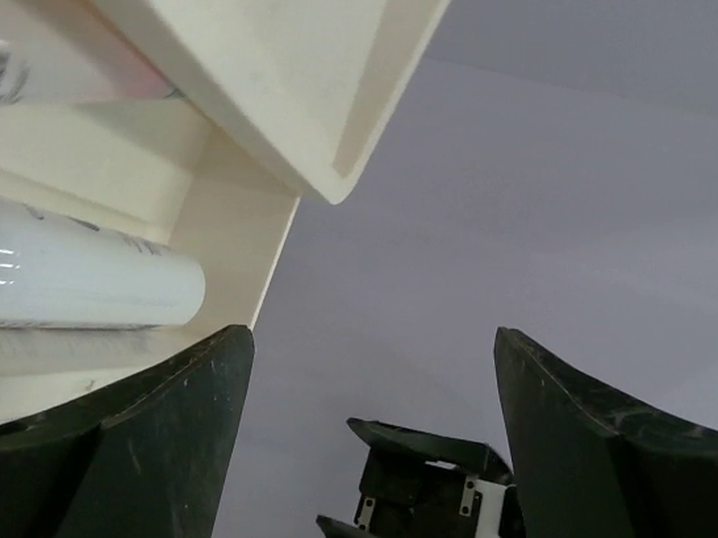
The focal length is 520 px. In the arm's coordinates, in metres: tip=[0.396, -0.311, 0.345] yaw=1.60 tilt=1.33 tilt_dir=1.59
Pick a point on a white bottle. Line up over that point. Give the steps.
White bottle: at (53, 270)
Going straight down, the gripper lands at: (25, 262)
Offset right in the picture ≈ 0.006 m
Offset up in the picture ≈ -0.011 m
Picture right, in the arm's axes = (cos(yaw), sin(yaw)) = (cos(1.60), sin(1.60)) = (-0.029, 1.000)
Picture up, in the arm's axes = (-sin(yaw), cos(yaw)) = (-1.000, -0.029)
Move = offset right × picture right + offset up × picture up = 0.006 × (-0.029, 1.000) + (-0.011) × (-1.000, -0.029) = (0.011, 0.006) m
Goal = tip + move = (0.396, -0.311) + (0.011, 0.006) = (0.407, -0.305) m
Distance to move = √(0.011² + 0.006²) = 0.013 m
Lined up before moving (within 0.02 m)? 0.013 < 0.02, so yes
